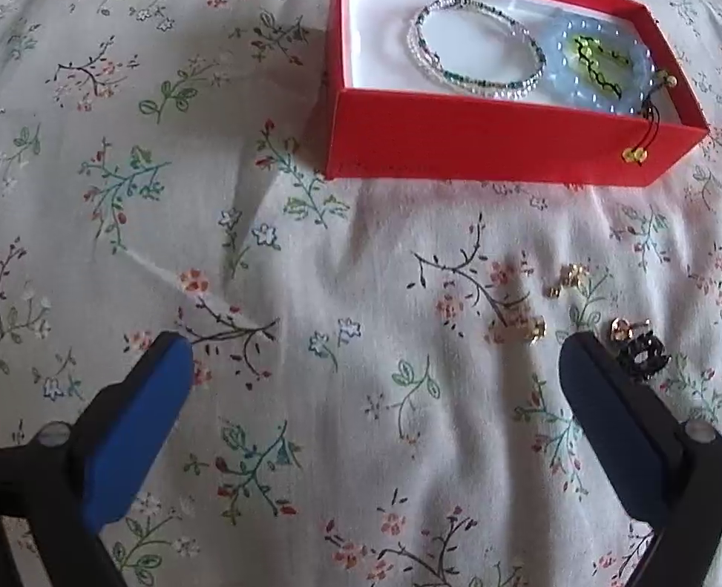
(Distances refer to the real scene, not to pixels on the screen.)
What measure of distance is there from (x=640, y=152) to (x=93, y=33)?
291 mm

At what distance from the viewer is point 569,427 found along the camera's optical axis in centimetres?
17.2

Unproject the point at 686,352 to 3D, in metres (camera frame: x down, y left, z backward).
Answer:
(0.037, -0.161, -0.186)

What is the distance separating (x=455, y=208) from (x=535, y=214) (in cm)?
3.9

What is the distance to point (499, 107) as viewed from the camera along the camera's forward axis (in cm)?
14.7

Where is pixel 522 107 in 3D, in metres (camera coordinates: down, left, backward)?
(-0.065, -0.059, -0.147)

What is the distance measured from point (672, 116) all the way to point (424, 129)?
13.7 cm

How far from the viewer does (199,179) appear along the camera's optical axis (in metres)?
0.177

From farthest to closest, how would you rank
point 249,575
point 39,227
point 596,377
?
point 39,227
point 249,575
point 596,377

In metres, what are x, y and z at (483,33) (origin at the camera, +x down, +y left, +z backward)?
(-0.118, -0.057, -0.180)

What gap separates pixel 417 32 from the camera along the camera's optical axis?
17.2 cm

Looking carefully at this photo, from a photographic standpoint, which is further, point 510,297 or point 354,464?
point 510,297

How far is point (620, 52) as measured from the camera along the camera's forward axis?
0.603 feet

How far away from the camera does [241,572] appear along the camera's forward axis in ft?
0.461

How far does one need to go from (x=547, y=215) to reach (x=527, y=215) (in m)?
0.011

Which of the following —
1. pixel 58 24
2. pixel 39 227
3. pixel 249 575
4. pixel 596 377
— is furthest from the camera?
pixel 58 24

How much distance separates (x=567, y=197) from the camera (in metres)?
0.201

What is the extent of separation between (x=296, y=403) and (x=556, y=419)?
105 mm

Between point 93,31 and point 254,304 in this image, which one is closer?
point 254,304

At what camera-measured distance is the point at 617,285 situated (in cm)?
19.2

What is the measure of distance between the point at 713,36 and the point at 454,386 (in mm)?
367

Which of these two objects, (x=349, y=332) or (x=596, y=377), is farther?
(x=349, y=332)

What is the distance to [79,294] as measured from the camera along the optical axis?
160 millimetres
